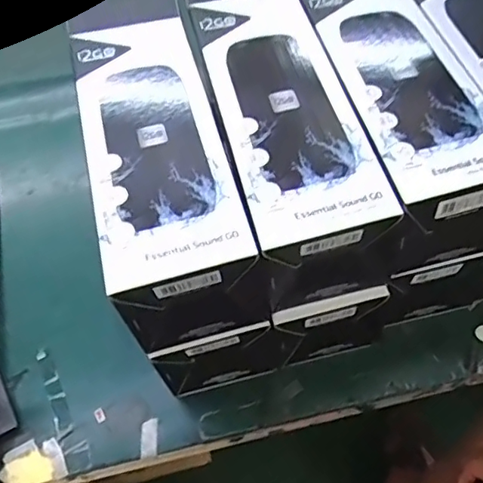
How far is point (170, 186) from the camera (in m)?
0.299
